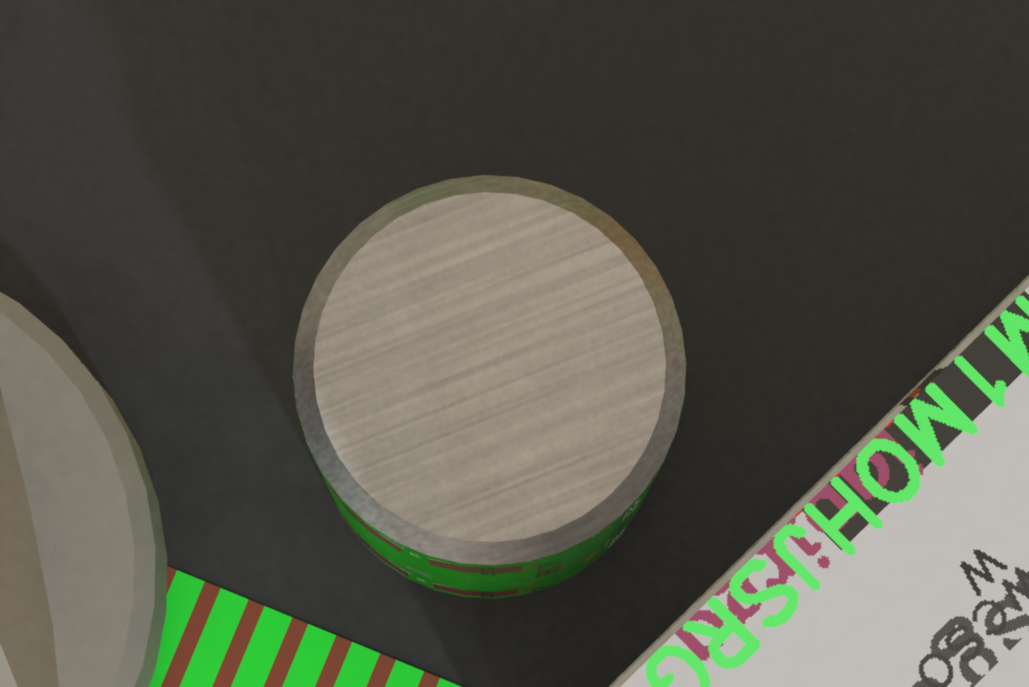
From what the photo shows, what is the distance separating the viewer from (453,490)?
2.082 feet

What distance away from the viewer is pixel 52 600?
0.705 m

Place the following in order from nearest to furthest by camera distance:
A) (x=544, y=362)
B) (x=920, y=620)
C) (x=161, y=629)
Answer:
(x=920, y=620), (x=544, y=362), (x=161, y=629)

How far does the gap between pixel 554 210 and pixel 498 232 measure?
1.1cm

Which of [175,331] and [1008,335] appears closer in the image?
[1008,335]

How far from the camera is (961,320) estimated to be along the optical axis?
0.751m

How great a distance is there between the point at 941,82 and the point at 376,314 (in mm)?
178

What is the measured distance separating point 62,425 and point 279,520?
5.9 centimetres

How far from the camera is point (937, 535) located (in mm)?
453

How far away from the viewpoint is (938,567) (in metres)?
0.453

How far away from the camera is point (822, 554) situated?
0.453 meters

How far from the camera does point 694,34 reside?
759mm

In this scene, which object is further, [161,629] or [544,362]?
[161,629]

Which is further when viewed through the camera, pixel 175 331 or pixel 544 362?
pixel 175 331

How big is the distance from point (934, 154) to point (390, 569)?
15.1 centimetres

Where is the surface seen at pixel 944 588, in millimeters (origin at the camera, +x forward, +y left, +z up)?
(452, -57, -32)

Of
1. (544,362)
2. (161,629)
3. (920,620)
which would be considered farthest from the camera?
(161,629)

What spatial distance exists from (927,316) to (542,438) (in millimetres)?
146

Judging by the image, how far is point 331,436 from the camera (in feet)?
2.086

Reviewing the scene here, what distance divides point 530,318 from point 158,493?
0.452 feet

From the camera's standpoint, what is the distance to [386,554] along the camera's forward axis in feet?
2.295

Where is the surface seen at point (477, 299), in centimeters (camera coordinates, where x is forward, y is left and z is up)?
(63.9, 0.7, 0.8)

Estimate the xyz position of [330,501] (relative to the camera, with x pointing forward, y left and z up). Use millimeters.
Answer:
(744, 40, -34)
